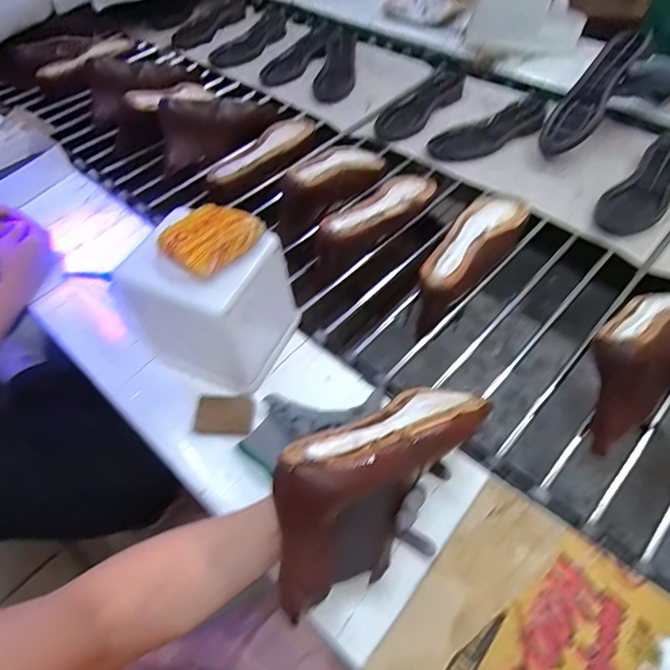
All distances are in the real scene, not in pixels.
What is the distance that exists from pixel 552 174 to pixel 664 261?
0.858 feet

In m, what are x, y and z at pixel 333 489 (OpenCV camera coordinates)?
(-0.001, 0.117, 0.349)

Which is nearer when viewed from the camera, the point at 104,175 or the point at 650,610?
the point at 650,610

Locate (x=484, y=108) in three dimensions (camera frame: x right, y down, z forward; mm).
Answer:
(340, -516, 1045)

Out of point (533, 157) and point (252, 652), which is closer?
point (252, 652)

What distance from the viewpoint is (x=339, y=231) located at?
714mm

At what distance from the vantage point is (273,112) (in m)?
1.104

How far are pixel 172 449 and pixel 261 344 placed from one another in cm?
16.8

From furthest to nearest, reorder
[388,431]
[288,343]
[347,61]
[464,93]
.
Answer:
1. [347,61]
2. [464,93]
3. [288,343]
4. [388,431]

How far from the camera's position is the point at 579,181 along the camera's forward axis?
2.829 feet

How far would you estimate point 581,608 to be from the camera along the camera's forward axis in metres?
0.432

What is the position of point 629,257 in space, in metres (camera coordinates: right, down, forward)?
(0.484, -0.128, 0.755)

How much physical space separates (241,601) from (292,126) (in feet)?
2.884

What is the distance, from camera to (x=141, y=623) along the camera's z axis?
34.8cm

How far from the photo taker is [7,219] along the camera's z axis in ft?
2.465

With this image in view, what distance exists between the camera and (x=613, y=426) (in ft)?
1.821

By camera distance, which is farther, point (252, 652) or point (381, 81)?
point (381, 81)

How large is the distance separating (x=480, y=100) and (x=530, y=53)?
187mm

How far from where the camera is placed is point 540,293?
89.7cm

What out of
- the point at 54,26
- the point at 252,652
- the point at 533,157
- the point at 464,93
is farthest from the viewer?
the point at 54,26

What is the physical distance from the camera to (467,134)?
954 mm

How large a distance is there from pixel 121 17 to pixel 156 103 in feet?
2.321

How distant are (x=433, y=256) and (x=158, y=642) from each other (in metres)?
0.563
